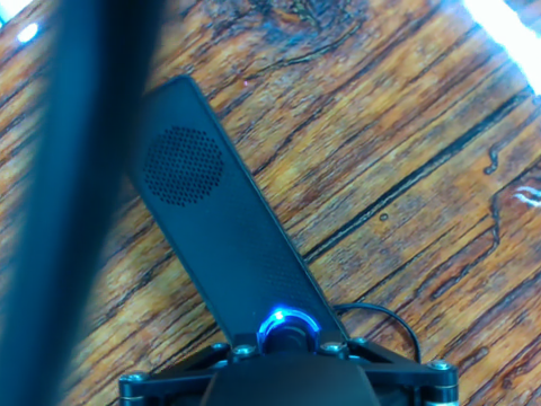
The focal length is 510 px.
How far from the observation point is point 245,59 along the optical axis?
1.139 feet

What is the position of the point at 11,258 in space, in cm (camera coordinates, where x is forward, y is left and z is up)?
(34.4, 17.0, -3.7)

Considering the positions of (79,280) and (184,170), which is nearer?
(184,170)

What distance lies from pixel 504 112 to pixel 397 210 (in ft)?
0.330

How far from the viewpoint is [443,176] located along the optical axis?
0.346 meters

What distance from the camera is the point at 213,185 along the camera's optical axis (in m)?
0.285

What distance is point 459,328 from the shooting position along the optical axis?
1.124 ft

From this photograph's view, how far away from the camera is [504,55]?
13.67 inches

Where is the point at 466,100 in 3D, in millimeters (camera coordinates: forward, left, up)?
(347, -134, 70)

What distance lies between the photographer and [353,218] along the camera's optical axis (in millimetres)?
345

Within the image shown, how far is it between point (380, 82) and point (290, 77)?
0.203 feet

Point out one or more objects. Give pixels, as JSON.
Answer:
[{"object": "thin cable", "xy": [393, 315]}]

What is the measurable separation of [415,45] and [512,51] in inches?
2.66

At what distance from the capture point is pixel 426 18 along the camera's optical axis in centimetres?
34.8

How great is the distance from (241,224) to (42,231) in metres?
0.147

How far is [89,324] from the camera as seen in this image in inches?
13.50

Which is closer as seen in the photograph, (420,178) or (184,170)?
(184,170)
